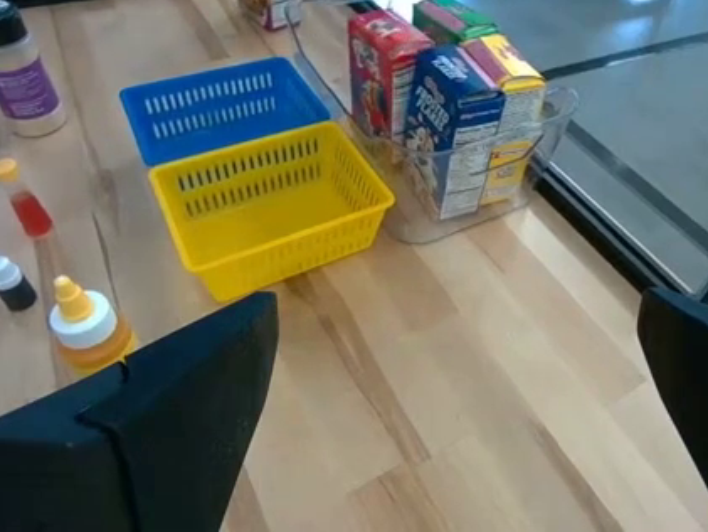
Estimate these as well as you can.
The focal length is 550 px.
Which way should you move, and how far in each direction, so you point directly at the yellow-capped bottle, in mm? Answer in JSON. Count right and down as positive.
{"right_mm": -173, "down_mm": 88}
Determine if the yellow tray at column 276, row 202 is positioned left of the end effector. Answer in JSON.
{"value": true}
